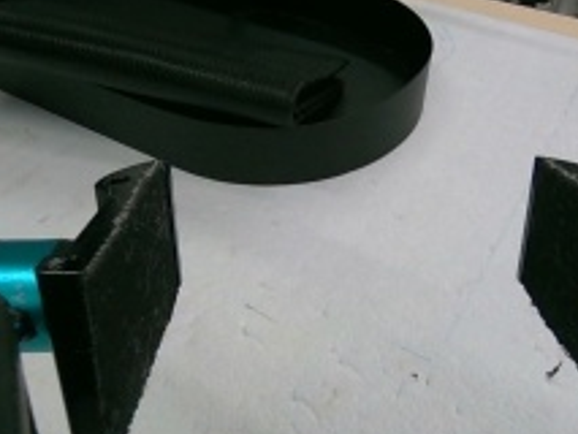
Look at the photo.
What depth does the camera see the tray seen at column 326, row 139 at? 9.4 in
Ranking point column 123, row 326 and point column 565, row 1 by distance from the camera, which comes out farther? Point column 565, row 1
Is it the white mat seen at column 340, row 356 or point column 345, row 47 that's closer to the camera? The white mat seen at column 340, row 356
Let me check the distance from the white mat seen at column 340, row 356 to point column 345, row 47. 8.1 in
Measure how far point column 123, row 326 and the tray seen at column 326, row 139 are from each other. 6.3 in
